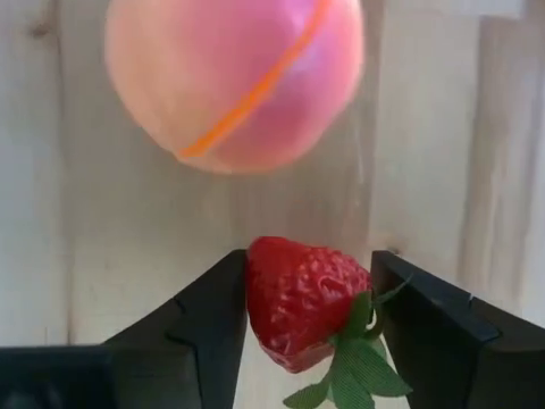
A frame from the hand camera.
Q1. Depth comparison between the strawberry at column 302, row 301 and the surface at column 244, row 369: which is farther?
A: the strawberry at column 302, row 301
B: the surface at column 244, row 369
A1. B

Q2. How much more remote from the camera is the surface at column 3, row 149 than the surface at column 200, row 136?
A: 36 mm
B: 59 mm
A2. A

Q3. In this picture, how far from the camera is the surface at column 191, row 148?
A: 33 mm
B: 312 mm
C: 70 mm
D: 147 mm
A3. C

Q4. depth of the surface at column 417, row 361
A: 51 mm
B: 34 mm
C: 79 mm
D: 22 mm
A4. C

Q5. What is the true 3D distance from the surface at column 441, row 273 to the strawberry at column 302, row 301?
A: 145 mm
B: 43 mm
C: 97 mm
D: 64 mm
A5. D

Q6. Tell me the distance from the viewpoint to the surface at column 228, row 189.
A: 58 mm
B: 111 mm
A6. B

